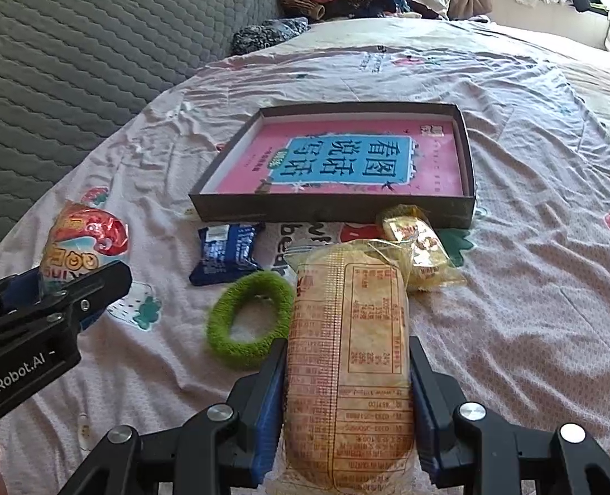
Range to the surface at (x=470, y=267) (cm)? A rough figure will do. 26 centimetres
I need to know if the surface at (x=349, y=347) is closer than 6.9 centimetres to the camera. No
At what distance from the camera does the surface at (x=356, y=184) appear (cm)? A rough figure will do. 37 centimetres
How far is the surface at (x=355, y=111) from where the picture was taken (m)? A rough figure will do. 0.48 metres
